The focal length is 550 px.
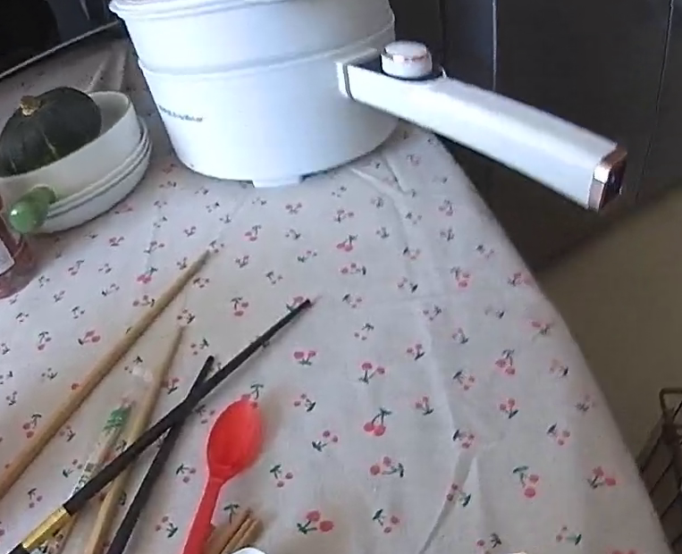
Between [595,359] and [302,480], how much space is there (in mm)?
552

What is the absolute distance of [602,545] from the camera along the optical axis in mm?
220

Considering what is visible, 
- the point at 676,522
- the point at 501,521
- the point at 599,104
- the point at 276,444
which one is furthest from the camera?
the point at 599,104

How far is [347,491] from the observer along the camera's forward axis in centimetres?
25.9

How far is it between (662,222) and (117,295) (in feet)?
3.015

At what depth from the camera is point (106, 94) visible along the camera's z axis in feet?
1.604

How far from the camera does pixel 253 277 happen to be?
0.385 metres

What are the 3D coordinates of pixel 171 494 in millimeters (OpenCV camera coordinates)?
(-89, 113, 264)

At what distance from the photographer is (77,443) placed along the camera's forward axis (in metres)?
0.293

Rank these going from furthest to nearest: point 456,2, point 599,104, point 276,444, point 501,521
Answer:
1. point 599,104
2. point 456,2
3. point 276,444
4. point 501,521

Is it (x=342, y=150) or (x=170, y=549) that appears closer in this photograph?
(x=170, y=549)

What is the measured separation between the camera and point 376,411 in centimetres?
29.4

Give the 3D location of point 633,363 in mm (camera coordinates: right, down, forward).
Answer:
(404, 95, 677)

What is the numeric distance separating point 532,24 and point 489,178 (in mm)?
182

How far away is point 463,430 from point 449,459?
0.020 meters

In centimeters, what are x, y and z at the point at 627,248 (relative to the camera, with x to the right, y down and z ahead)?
(47.8, -7.0, 83.6)

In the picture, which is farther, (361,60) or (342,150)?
(342,150)

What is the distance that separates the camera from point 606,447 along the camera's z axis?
0.858ft

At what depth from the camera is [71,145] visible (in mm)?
434

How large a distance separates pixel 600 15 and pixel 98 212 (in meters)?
0.587

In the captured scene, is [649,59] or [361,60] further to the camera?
[649,59]

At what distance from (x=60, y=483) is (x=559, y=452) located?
0.280 meters

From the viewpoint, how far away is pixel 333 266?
38.5cm
